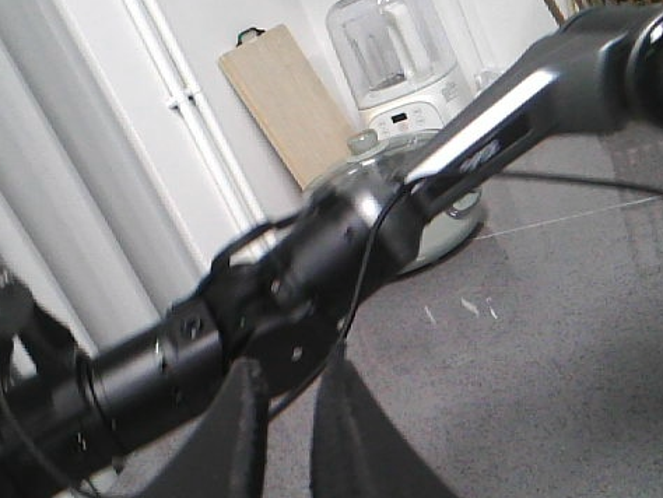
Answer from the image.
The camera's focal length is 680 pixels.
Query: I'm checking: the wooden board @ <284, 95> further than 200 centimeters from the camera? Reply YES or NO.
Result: NO
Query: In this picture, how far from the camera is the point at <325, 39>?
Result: approximately 152.0 centimeters
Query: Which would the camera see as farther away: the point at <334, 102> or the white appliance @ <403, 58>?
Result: the point at <334, 102>
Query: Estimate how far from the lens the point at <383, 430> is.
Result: approximately 8.6 centimeters
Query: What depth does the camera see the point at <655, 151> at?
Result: approximately 100.2 centimeters
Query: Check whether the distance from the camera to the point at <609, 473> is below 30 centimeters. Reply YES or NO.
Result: NO
